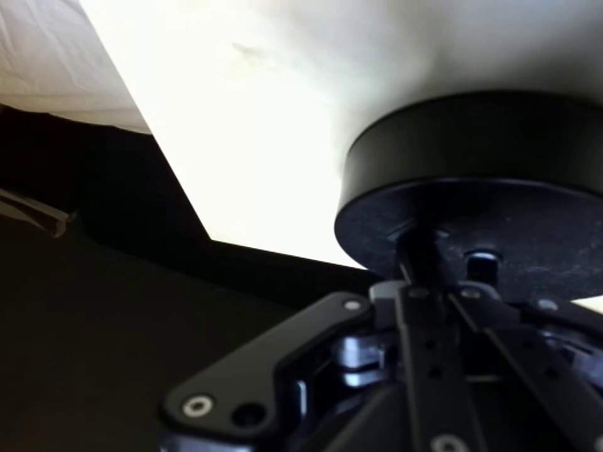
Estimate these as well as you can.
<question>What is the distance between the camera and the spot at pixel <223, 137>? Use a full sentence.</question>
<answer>The spot at pixel <223, 137> has a depth from the camera of 196 mm.</answer>
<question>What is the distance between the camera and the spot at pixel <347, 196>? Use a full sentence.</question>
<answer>The spot at pixel <347, 196> has a depth from the camera of 166 mm.</answer>
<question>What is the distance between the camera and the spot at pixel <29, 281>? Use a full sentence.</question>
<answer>The spot at pixel <29, 281> has a depth from the camera of 2056 mm.</answer>
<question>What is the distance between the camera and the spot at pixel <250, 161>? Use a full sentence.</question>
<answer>The spot at pixel <250, 161> has a depth from the camera of 210 mm.</answer>
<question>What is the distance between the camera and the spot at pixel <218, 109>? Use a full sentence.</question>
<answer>The spot at pixel <218, 109> has a depth from the camera of 178 mm.</answer>
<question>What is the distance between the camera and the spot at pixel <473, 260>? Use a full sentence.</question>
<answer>The spot at pixel <473, 260> has a depth from the camera of 177 mm.</answer>
